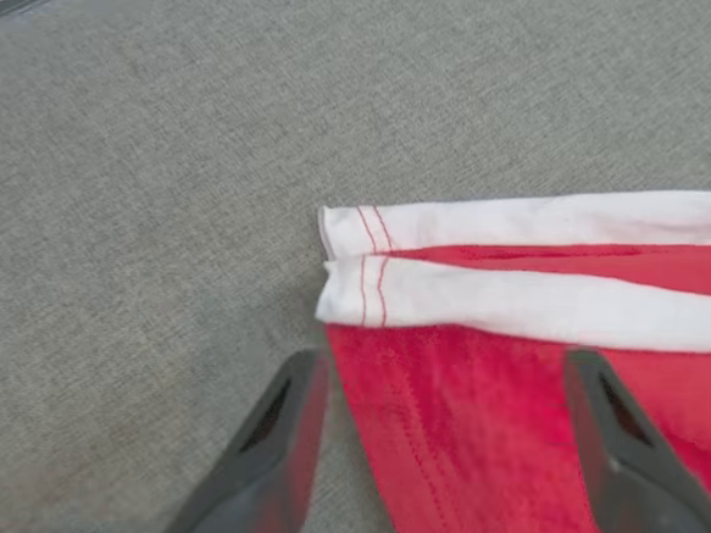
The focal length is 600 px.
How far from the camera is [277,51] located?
0.211 meters

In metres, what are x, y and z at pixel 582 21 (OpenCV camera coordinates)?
(0.093, -0.101, 0.242)

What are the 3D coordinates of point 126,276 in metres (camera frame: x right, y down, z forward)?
(-0.063, 0.003, 0.179)

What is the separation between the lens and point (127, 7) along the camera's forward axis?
0.684 feet

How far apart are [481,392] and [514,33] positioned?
0.474 ft

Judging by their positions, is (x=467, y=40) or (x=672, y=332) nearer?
(x=672, y=332)

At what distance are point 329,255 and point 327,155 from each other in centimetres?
3.6

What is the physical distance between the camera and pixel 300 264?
0.617 ft

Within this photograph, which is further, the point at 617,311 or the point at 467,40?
the point at 467,40

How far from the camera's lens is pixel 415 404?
0.168m

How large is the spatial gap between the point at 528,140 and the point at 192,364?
13.9 centimetres

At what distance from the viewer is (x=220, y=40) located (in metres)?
0.209

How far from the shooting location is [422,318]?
0.174 m

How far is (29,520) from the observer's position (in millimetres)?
156

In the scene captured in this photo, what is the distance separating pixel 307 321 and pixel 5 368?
78 mm

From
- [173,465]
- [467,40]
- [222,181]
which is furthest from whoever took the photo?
[467,40]

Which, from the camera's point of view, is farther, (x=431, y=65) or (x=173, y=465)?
(x=431, y=65)

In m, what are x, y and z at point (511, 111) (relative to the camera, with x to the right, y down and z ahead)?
(0.058, -0.058, 0.221)

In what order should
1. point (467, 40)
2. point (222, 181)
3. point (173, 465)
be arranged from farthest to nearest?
1. point (467, 40)
2. point (222, 181)
3. point (173, 465)

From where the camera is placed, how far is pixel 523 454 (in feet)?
0.535

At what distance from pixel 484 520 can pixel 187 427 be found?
8.5 centimetres

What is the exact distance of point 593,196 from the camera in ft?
0.638
